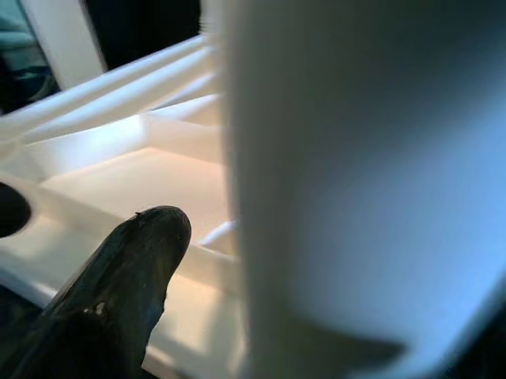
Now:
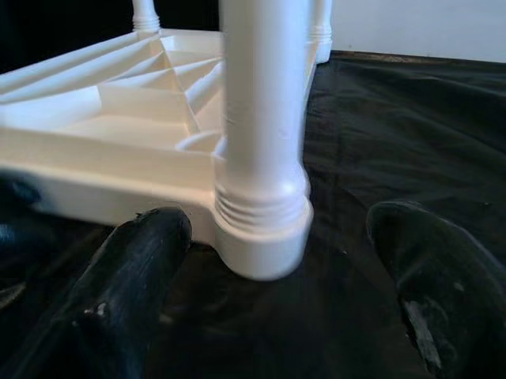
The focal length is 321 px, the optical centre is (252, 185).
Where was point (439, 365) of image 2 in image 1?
on the gripper
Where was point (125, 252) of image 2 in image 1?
on the gripper
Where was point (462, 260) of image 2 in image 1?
on the gripper
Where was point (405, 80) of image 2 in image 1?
out of view
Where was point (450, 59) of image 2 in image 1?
out of view
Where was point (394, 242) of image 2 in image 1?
on the gripper
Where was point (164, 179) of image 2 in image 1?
hidden
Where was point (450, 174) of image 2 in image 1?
out of view
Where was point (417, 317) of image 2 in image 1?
on the gripper
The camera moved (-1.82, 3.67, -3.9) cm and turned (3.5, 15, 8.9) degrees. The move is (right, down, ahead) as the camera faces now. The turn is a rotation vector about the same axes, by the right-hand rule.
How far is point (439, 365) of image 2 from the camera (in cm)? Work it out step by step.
In image 1: it moves with the camera, so can't triangulate
Estimated depth ≈ 6.7 cm
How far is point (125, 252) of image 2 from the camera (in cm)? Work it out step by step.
In image 1: it moves with the camera, so can't triangulate
Estimated depth ≈ 6.8 cm
